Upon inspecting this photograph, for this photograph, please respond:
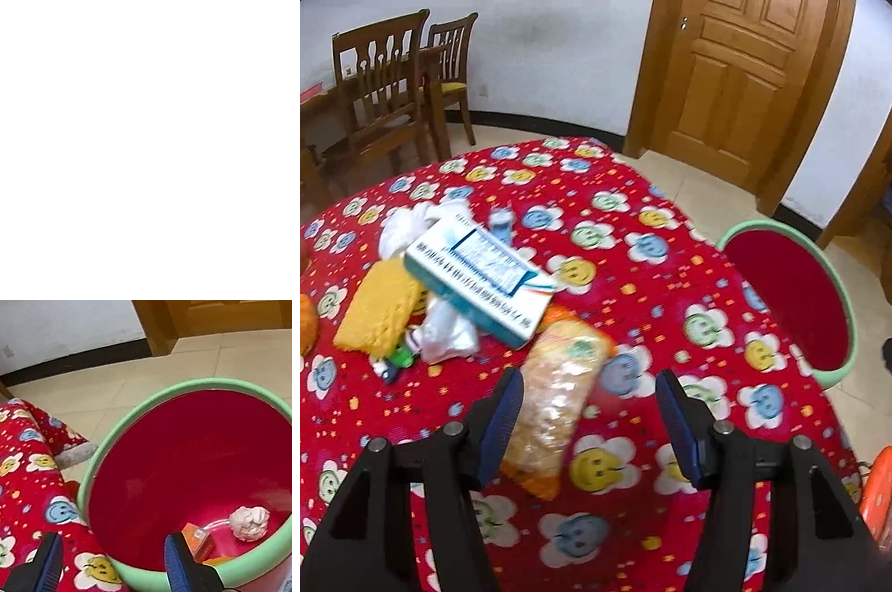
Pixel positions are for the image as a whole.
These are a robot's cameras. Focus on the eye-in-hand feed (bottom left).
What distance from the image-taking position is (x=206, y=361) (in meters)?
1.49

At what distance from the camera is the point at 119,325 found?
5.429 feet

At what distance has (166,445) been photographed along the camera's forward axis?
38.9cm

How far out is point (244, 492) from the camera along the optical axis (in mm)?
430

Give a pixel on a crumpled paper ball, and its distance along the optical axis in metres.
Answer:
[249, 521], 0.409 metres

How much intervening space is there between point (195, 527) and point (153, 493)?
9.6cm

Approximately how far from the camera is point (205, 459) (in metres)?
0.41

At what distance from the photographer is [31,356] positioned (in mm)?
2012

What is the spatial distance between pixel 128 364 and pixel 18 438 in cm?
148.2

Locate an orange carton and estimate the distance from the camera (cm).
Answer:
(198, 540), 42.9 cm

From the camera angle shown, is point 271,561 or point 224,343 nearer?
point 271,561

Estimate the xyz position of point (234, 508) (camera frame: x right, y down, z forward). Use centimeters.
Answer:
(14.1, 9.6, 44.9)

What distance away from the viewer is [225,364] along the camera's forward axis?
1.42 metres

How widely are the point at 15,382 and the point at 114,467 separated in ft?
7.22

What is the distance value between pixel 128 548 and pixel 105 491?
85 millimetres

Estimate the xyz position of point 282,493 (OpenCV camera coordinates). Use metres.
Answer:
(0.183, 0.061, 0.368)

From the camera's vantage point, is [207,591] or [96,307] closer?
[207,591]

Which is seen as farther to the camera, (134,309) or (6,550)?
(134,309)

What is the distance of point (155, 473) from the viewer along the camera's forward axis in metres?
0.40
